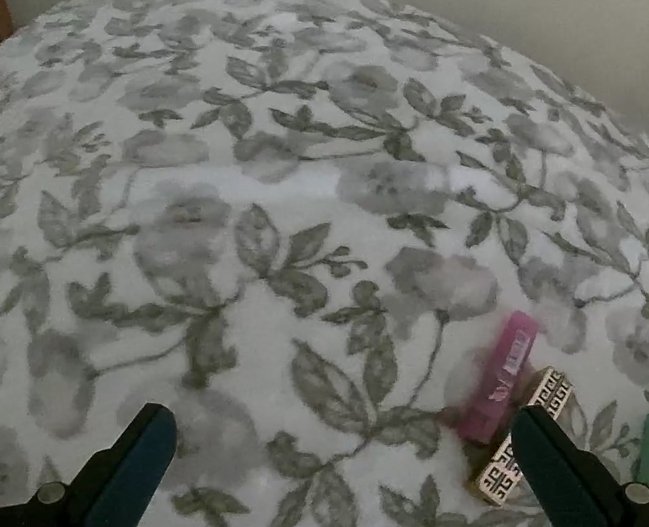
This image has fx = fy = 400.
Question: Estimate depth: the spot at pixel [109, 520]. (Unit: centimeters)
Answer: 6.3 cm.

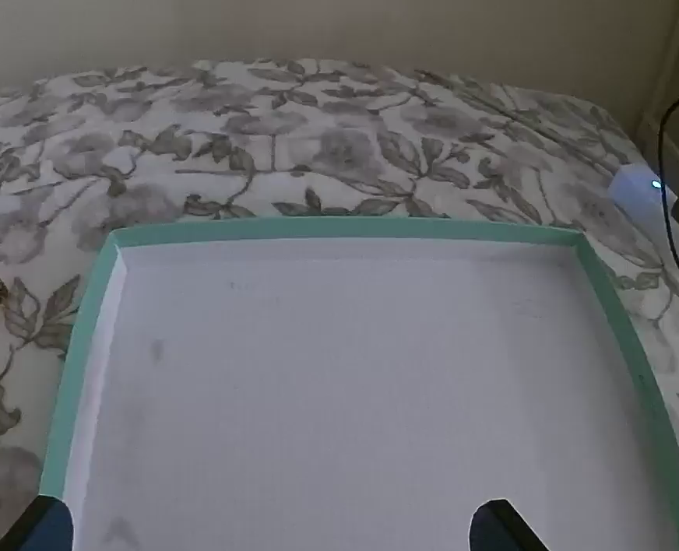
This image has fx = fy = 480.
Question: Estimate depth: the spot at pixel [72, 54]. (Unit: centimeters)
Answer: 48.6 cm.

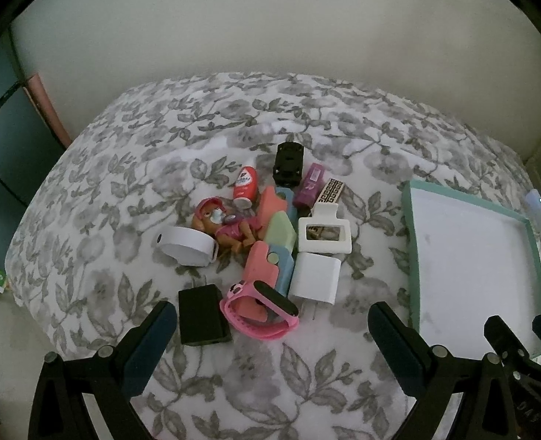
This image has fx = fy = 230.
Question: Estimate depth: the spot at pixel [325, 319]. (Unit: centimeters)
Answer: 19.1 cm.

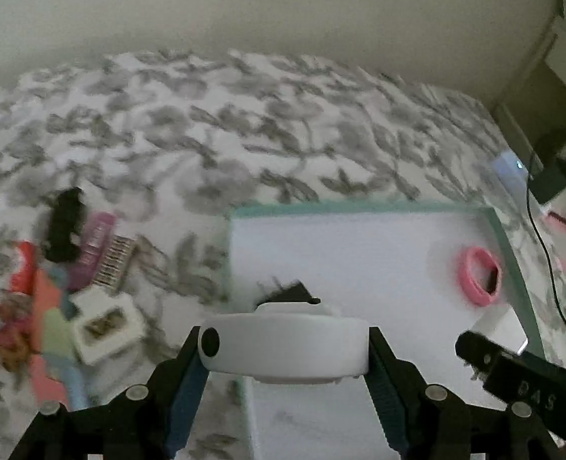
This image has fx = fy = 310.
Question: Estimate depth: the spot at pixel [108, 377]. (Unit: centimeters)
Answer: 18.3 cm.

